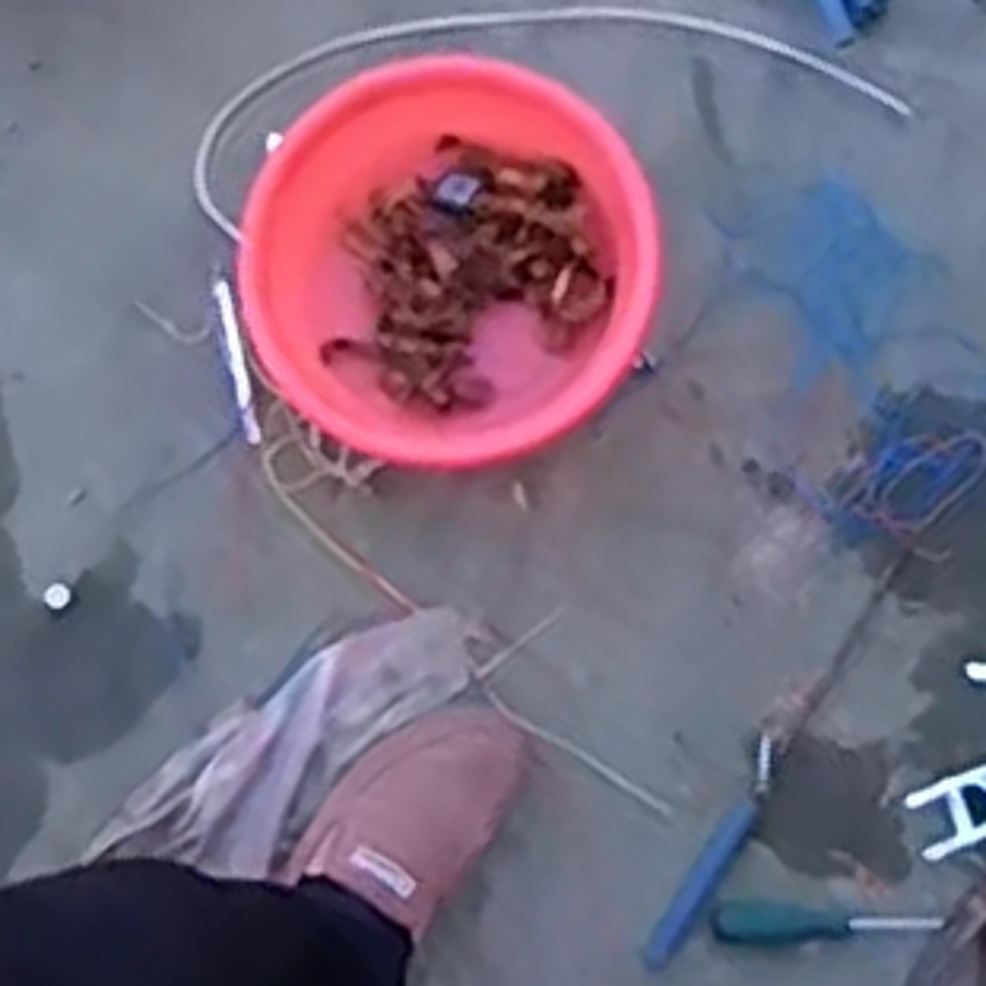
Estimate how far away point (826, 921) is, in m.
1.187
